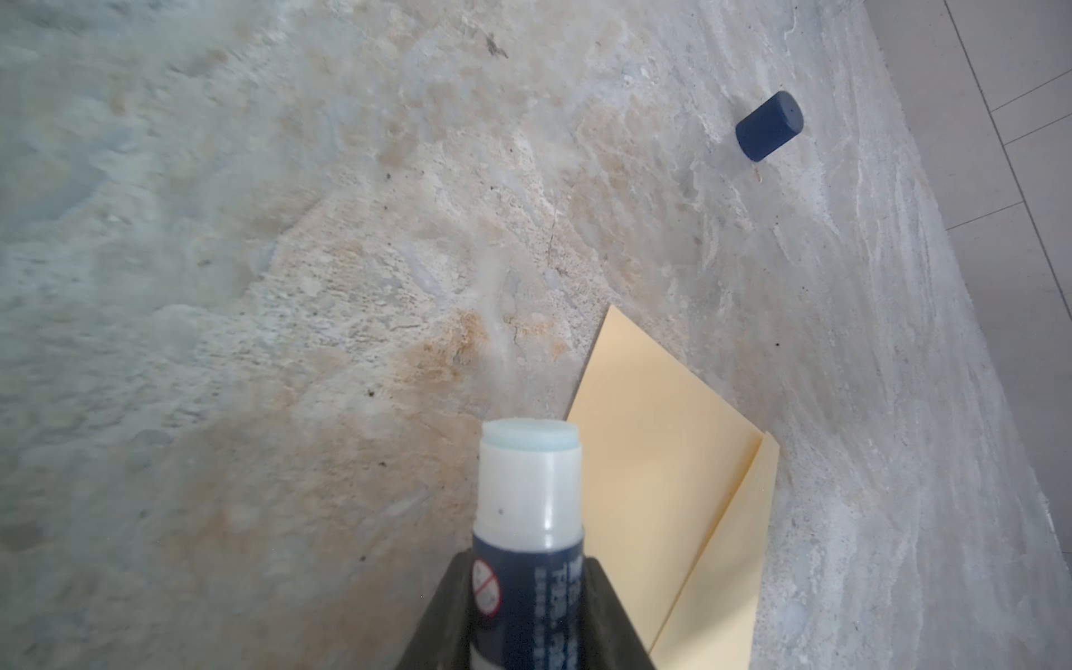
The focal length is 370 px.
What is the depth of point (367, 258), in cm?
11.1
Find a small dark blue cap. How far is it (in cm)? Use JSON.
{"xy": [772, 124], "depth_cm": 21.4}
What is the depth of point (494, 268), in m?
0.129
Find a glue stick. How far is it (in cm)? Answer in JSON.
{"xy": [526, 526], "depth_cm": 7.6}
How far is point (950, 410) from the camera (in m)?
0.294
